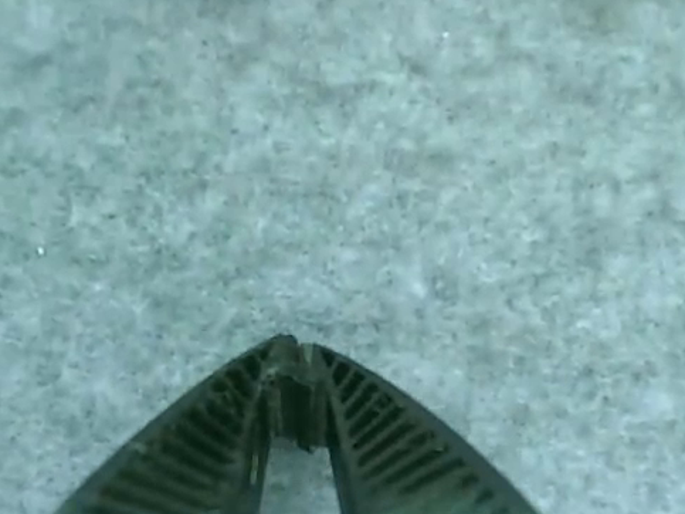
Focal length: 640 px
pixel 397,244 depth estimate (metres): 0.126
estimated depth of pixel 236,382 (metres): 0.105
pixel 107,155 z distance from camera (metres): 0.126
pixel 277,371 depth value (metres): 0.105
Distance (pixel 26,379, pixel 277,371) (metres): 0.056
